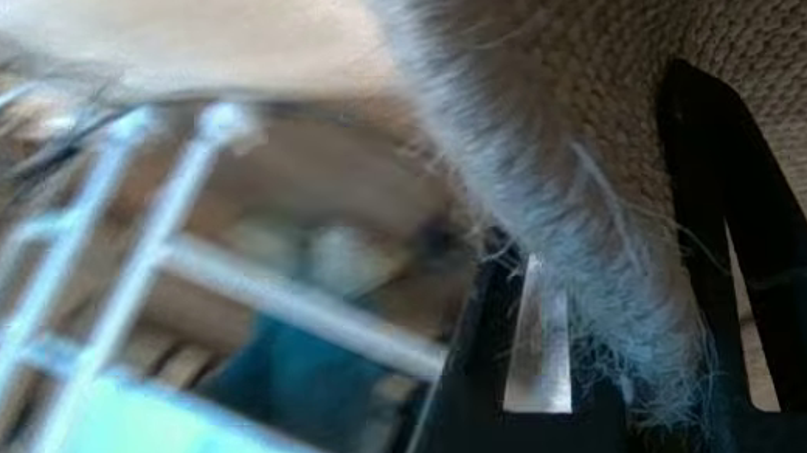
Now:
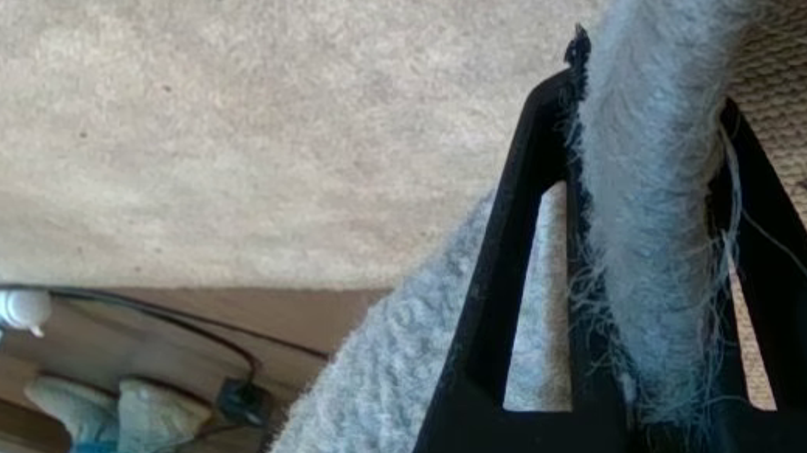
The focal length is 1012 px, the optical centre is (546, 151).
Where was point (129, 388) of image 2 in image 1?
[327, 228]
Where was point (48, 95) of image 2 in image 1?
out of view
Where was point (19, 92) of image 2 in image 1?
out of view
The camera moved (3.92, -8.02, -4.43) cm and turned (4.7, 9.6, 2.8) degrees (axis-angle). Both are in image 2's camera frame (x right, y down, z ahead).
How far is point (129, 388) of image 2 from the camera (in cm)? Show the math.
In image 1: (327, 228)
Lens distortion: small
Corrected for the turn = (327, 228) rotated by (-4.7, -9.6, -2.8) degrees = (144, 334)
Parallax in y = 334 - 388 = -54 px
Pixels from centre = 334 - 151 = 183 px
Depth = (focal length × move down - pixels from centre × move ahead) / parallax = (1012 × (-8.02) - 183 × (-4.43)) / (-54) = (-8116.24 - (-810.69)) / (-54) = -7305.55 / (-54) = 135.3 cm
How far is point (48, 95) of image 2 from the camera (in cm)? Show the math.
In image 1: out of view, so can't triangulate
Estimated depth ≈ 49.7 cm
